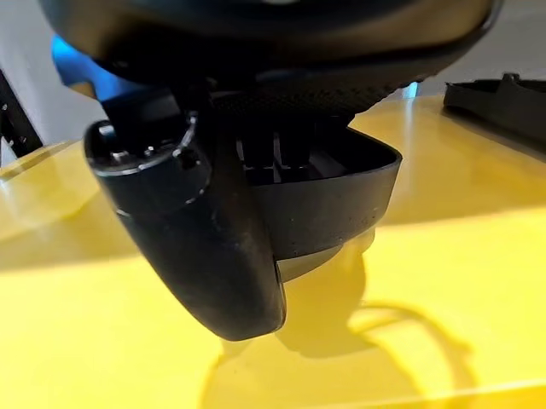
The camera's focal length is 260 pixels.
- Say whether the surface at (245, 328) is located less than 60 mm from the camera that shot this. Format: JSON
- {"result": false}
- Estimate how far from the lens the surface at (506, 388) is. [mm] Format: JSON
- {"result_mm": 96}
- dist the surface at (357, 226) to the surface at (245, 328)? [mm] Format: JSON
- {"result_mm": 50}
- In this image, is the surface at (357, 226) over 50 mm away from the camera? Format: JSON
- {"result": true}
- Can you see whether the surface at (208, 285) or the surface at (313, 377) is farther from the camera? Format: JSON
- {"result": "surface at (313, 377)"}
- How far are the surface at (506, 388) and the surface at (208, 285) from each other? [mm] Format: JSON
- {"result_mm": 120}
- depth of the surface at (427, 387)
[mm] Format: JSON
- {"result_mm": 100}
- How far away from the viewer does the surface at (246, 274) sit? [mm] Format: JSON
- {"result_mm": 69}
